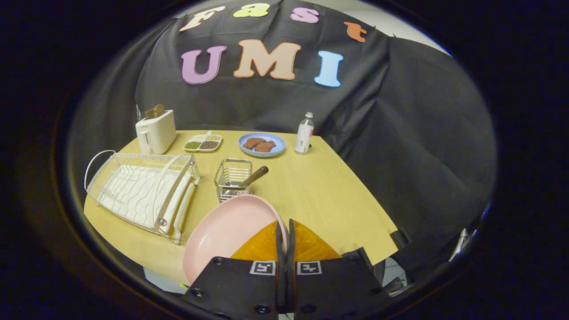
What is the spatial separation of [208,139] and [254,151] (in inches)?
10.66

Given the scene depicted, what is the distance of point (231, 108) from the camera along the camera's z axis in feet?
2.52

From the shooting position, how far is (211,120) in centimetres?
78.6

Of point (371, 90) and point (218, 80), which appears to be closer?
point (218, 80)

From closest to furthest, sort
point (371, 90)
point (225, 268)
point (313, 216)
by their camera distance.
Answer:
point (225, 268) → point (313, 216) → point (371, 90)

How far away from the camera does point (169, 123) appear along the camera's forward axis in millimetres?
482

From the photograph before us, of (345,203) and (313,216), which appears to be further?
(345,203)

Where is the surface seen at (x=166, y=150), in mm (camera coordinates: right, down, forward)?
(-534, -75, 476)

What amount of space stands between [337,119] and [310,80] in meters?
0.35

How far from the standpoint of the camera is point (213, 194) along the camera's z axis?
14.60 inches

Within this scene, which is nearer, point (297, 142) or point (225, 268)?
point (225, 268)

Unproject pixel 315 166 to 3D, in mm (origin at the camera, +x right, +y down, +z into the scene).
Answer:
(117, 1, 580)

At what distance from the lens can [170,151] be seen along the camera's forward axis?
1.651 ft

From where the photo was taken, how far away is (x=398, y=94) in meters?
0.63

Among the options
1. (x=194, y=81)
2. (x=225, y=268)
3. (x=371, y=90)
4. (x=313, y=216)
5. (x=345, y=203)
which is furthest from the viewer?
(x=371, y=90)

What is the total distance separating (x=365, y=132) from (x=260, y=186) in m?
0.92

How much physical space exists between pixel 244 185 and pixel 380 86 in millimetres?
1142

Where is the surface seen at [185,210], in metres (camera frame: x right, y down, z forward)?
(-0.270, 0.136, 0.300)

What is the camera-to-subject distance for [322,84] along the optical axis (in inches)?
29.58

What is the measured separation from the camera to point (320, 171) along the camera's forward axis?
0.55 m

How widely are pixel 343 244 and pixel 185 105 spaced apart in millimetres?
1098

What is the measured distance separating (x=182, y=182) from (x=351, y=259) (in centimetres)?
42.9

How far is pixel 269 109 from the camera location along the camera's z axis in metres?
0.81
